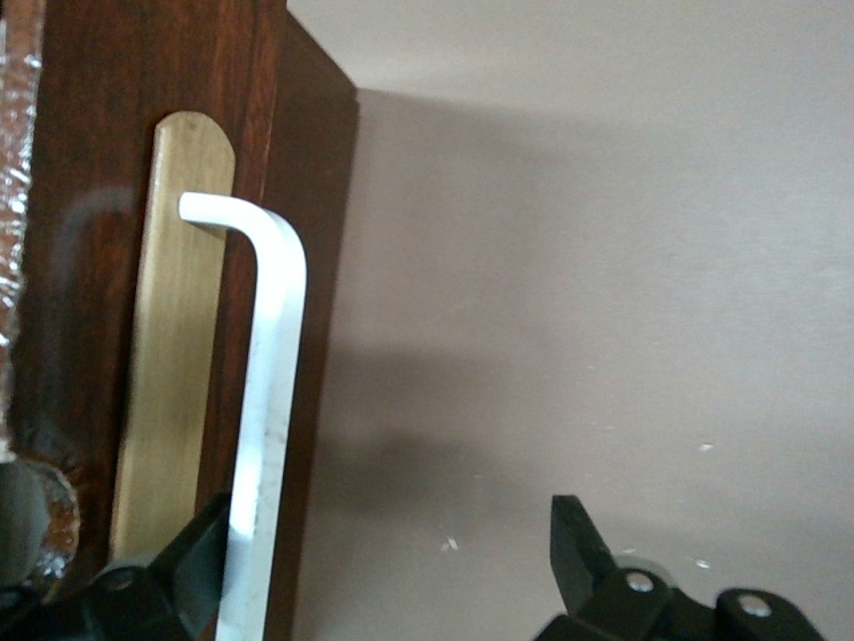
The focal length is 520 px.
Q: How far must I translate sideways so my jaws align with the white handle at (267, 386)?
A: 2.9 centimetres left
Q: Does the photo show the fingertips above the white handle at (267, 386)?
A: no
